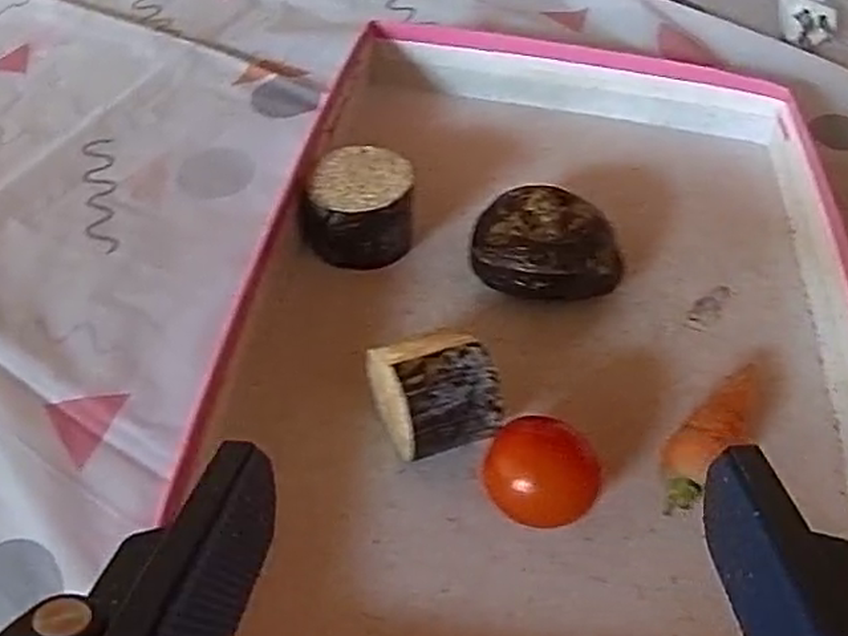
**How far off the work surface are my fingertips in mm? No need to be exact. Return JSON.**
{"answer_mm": 86}

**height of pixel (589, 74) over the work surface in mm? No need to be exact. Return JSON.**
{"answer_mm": 20}

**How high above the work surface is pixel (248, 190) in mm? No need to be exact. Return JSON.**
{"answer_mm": 0}

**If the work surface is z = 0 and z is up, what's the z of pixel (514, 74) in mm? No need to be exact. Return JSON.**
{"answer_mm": 15}

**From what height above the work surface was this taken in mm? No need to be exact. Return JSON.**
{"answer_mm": 201}

